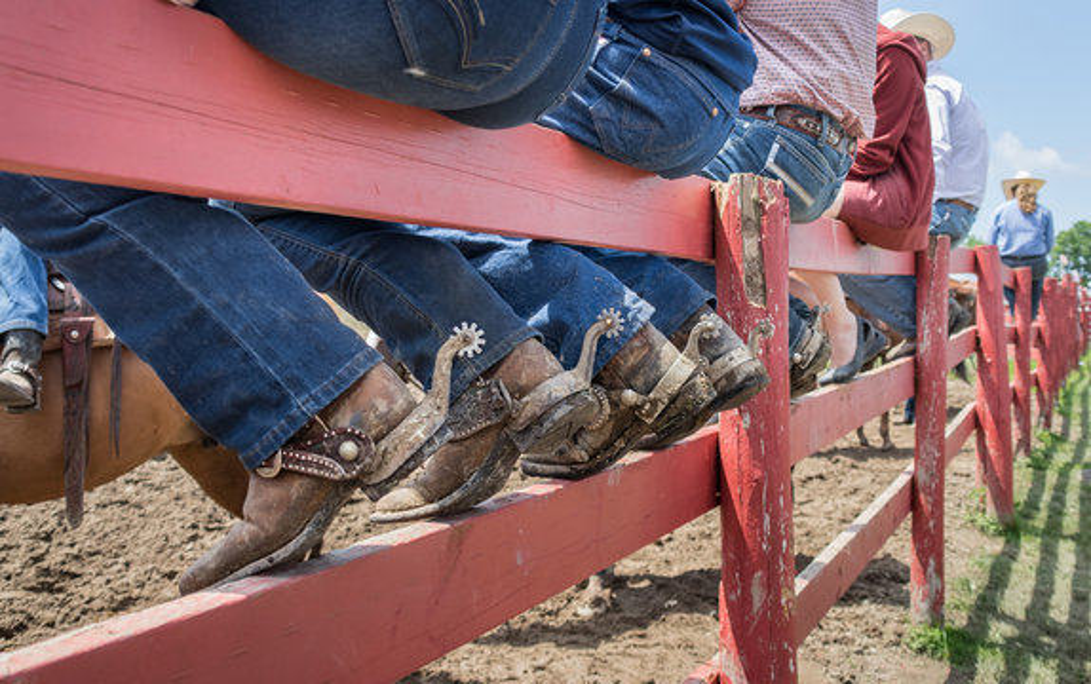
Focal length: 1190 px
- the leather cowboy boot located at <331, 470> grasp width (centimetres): 9
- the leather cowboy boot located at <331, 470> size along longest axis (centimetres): 42
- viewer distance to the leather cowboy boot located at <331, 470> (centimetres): 128
